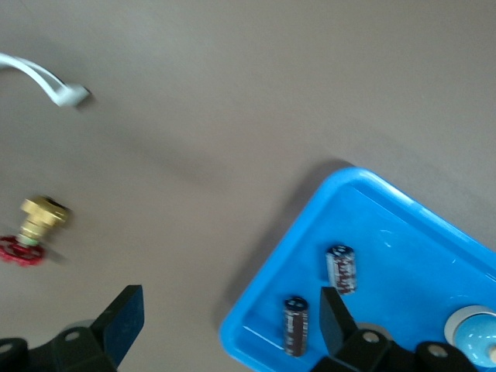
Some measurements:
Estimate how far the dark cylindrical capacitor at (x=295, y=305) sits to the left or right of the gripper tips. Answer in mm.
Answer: right by 61 mm
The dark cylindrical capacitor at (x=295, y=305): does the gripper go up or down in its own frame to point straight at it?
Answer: down
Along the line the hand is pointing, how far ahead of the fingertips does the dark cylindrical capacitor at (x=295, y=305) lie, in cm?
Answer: 17.0 cm
